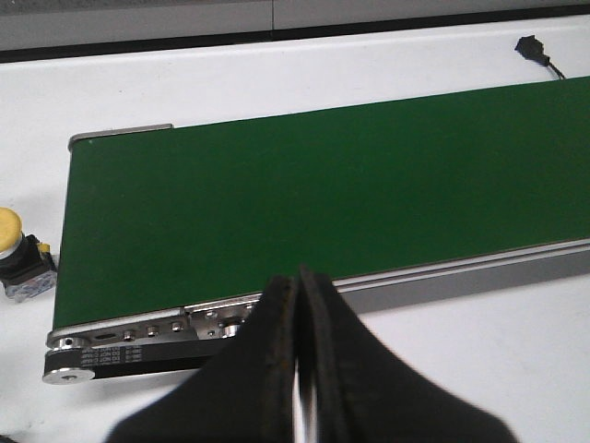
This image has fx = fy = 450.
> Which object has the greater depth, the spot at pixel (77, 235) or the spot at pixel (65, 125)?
spot at pixel (65, 125)
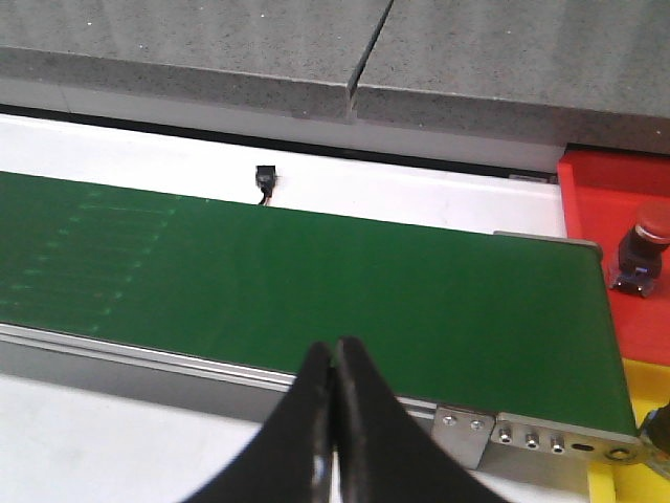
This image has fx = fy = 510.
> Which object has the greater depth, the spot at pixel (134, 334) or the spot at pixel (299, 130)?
spot at pixel (299, 130)
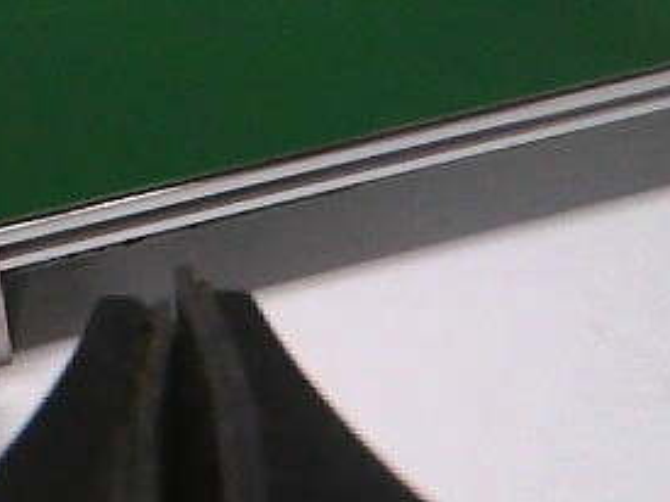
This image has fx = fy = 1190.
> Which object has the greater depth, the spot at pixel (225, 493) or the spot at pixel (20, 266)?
spot at pixel (20, 266)
